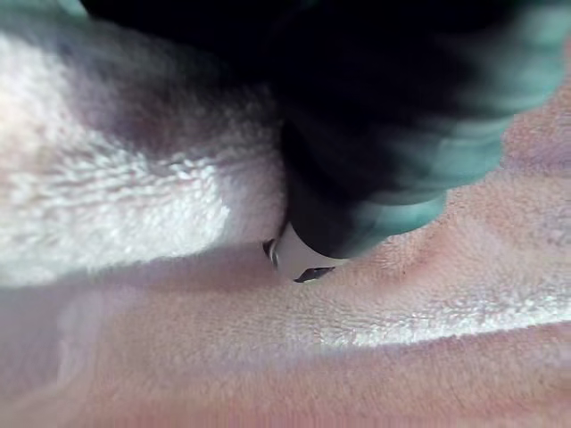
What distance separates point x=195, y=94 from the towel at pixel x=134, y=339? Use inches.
Approx. 4.7 inches
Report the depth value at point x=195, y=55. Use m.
Approx. 0.075 metres
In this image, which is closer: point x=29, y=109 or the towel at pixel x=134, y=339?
Point x=29, y=109
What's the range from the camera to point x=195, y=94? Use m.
Approx. 0.079 metres
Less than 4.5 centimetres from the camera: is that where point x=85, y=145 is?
No
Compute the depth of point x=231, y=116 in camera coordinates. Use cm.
Approx. 7.9 centimetres
